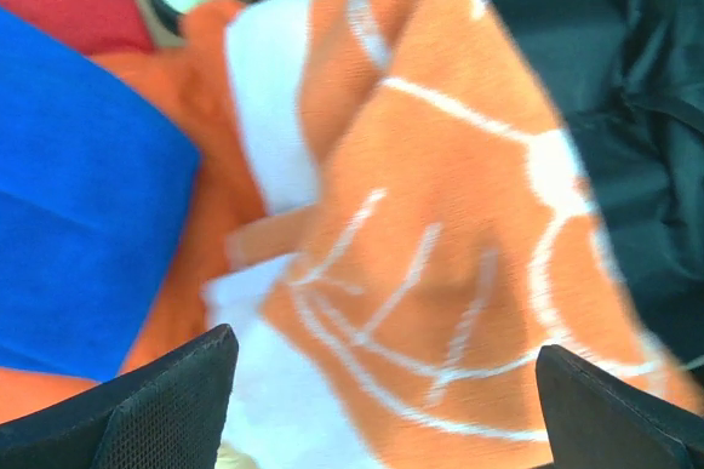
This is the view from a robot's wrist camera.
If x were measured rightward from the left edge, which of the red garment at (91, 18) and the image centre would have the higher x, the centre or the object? The centre
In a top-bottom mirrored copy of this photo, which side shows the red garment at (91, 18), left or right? Left
